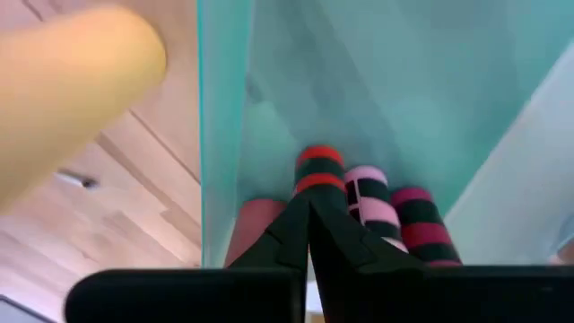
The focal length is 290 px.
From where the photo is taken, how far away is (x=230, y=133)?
20.0 cm

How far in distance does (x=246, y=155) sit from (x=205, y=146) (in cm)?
2.9

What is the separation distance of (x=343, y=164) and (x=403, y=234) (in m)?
0.060

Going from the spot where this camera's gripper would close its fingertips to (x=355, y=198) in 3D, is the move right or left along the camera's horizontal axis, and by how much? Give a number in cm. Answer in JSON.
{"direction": "right", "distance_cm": 3.3}

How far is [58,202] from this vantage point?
25.9cm

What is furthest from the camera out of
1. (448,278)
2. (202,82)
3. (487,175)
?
(487,175)

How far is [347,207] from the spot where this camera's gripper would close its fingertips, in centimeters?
6.4

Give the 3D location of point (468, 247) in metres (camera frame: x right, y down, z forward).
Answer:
(0.157, 0.074, 0.249)

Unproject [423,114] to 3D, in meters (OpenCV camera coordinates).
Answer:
(0.086, -0.029, 0.182)

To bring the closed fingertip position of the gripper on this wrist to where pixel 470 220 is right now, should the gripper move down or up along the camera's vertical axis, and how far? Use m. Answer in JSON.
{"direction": "down", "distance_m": 0.029}

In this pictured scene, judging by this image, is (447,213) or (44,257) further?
(44,257)

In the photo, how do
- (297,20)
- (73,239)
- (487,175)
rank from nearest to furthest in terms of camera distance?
1. (297,20)
2. (487,175)
3. (73,239)

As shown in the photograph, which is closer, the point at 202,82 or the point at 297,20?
the point at 297,20

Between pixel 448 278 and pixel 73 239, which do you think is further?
pixel 73 239

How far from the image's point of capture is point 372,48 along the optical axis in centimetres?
16.2

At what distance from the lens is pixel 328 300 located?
0.081m

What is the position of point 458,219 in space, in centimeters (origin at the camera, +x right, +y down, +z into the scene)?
(13.7, 4.6, 23.0)

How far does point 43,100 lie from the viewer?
9.6 cm

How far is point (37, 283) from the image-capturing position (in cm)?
34.8

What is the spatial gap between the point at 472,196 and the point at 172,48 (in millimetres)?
230

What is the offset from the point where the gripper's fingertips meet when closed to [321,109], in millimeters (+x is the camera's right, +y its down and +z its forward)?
(12, -51, 77)

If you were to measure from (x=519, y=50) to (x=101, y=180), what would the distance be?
0.299 meters

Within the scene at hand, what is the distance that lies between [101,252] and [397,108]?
0.314m

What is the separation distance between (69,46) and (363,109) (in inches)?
5.96

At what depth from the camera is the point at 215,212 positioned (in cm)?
24.7

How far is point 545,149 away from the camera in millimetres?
188

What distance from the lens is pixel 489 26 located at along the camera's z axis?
15.0cm
